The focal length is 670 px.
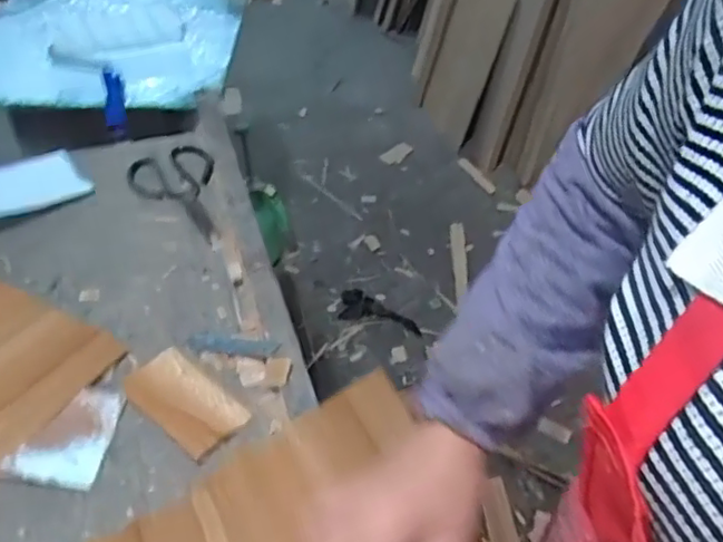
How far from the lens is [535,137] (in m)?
2.21

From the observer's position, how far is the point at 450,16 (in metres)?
2.20

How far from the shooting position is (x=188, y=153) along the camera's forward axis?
92.9cm

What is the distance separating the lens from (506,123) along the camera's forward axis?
6.846 feet

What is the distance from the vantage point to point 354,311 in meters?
1.85

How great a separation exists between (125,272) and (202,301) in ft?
0.35

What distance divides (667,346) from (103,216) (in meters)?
0.72

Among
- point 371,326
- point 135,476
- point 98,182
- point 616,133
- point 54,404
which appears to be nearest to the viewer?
point 616,133

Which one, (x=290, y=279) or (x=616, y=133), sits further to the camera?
(x=290, y=279)

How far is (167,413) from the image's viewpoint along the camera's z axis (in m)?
0.63

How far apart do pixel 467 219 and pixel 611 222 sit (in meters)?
1.75

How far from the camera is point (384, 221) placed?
7.110ft

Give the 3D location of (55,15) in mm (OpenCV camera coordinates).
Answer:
(-684, -571, 1456)

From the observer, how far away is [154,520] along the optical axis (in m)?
0.56

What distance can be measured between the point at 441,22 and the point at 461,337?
1.97m

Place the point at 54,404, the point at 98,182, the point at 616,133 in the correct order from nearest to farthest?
the point at 616,133, the point at 54,404, the point at 98,182

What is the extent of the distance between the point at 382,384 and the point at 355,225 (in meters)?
1.53

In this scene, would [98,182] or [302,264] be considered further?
[302,264]

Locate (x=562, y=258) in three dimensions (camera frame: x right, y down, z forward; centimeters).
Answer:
(13.1, -0.9, 45.4)

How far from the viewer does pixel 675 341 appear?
0.25 meters

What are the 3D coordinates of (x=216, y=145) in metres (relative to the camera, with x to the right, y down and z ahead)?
(-0.201, -0.174, 0.921)

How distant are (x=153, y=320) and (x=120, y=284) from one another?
0.228ft

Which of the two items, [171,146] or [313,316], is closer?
[171,146]
